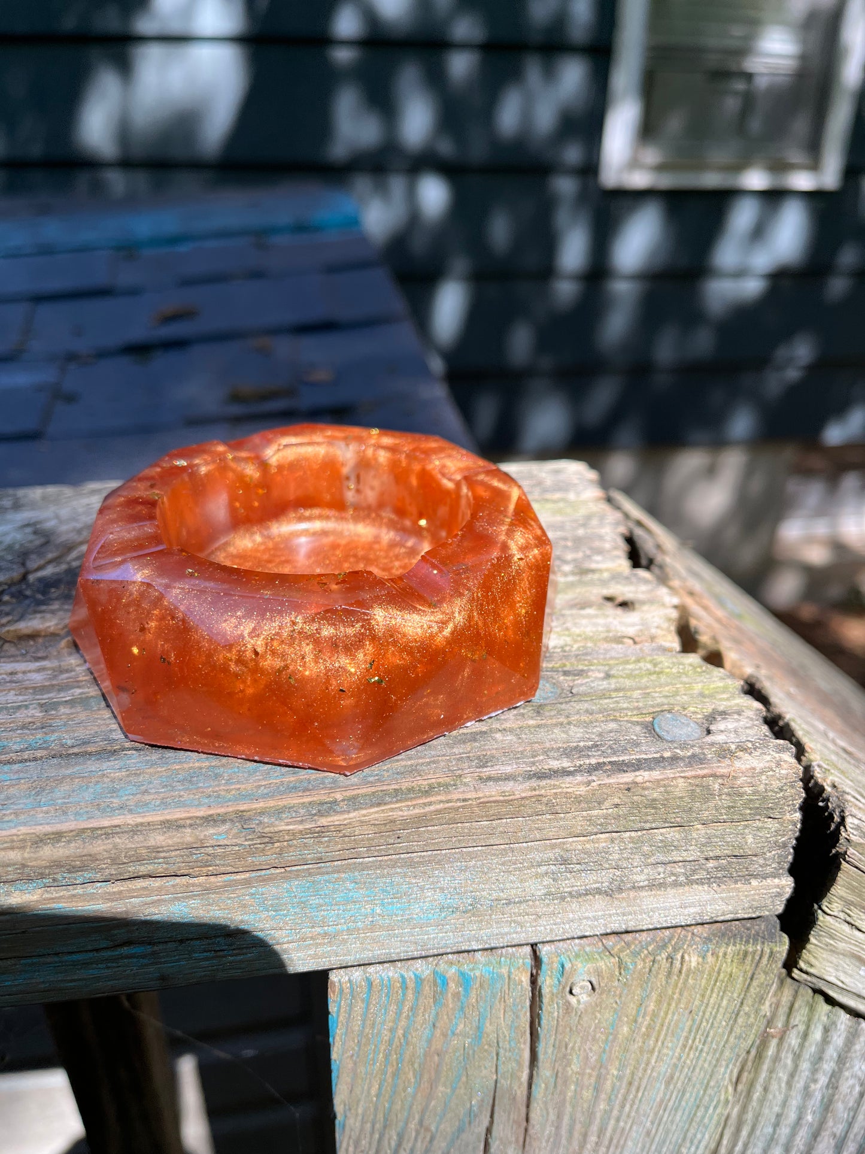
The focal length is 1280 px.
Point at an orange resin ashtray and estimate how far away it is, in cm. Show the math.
Position in the image: (313, 594)
Endpoints: (74, 612), (548, 581)
Size in the image = √((548 - 74)² + (612 - 581)²) = 475 px
Physical size ≈ 10.2 cm
Depth = focal length × physical size / size in the image = 1280 × 10.2 / 475 = 27.5 cm
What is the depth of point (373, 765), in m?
0.270
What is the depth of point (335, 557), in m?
0.302
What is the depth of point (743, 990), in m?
0.273
